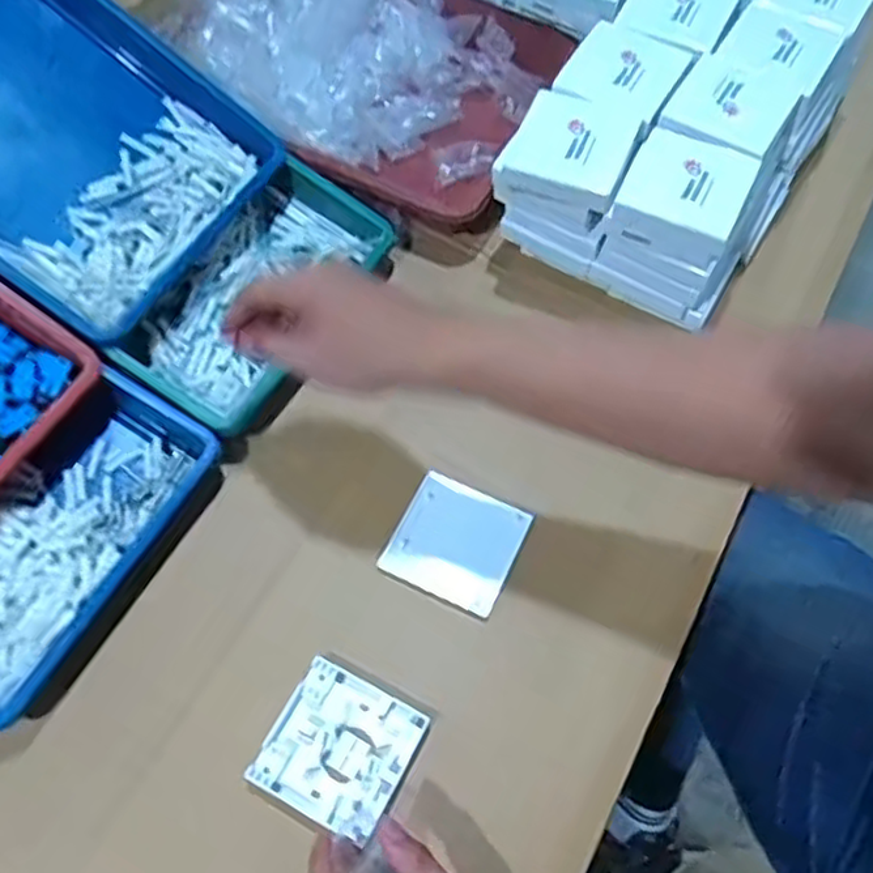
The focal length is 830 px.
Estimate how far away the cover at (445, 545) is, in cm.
60.9
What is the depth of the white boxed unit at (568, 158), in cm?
65.6
